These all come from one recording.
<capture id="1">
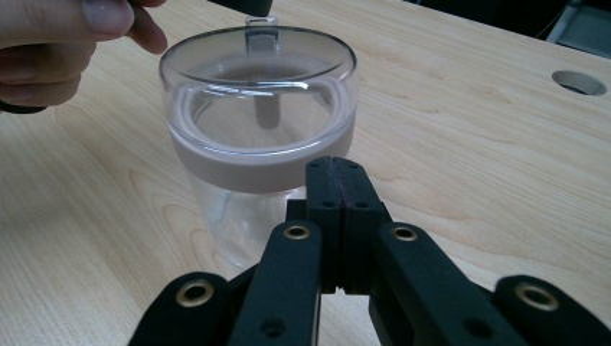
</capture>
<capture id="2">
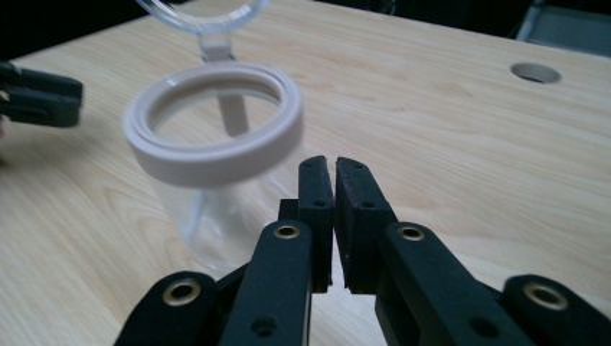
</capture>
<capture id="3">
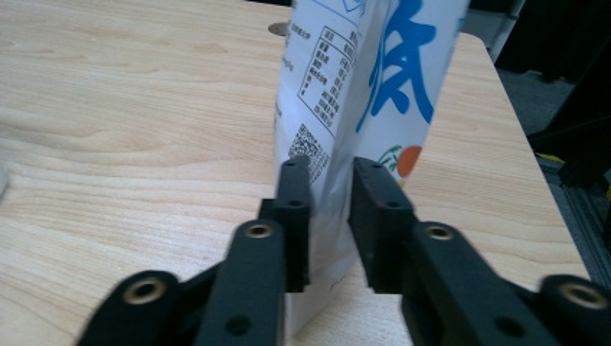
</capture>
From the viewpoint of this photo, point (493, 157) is 23.7 centimetres away.
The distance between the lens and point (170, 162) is 21.3 centimetres.
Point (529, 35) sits 136.1 centimetres from the camera.
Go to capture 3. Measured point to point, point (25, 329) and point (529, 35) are 178.1 centimetres apart.
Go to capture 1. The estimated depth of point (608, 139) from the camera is 26.3 centimetres.
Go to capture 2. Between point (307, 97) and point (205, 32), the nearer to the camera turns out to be point (205, 32).
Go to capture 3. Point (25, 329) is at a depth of 13.5 centimetres.
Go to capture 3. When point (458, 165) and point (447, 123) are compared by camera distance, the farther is point (447, 123).
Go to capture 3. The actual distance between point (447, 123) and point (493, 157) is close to 4.8 centimetres.
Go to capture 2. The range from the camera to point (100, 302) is 17.1 centimetres.
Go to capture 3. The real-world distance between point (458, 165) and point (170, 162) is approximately 20.5 centimetres.
